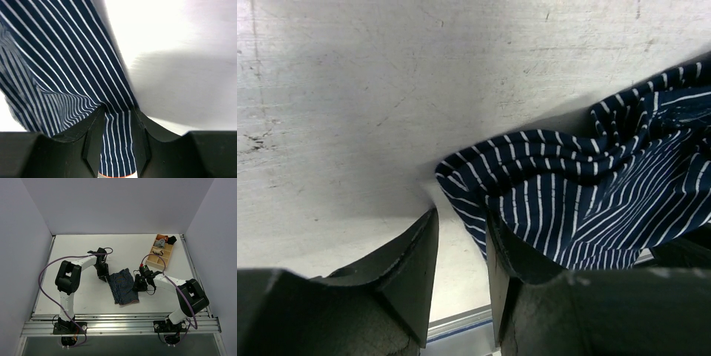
From the fingertips, the distance to the underwear at (585,200) comes to 60 millimetres.
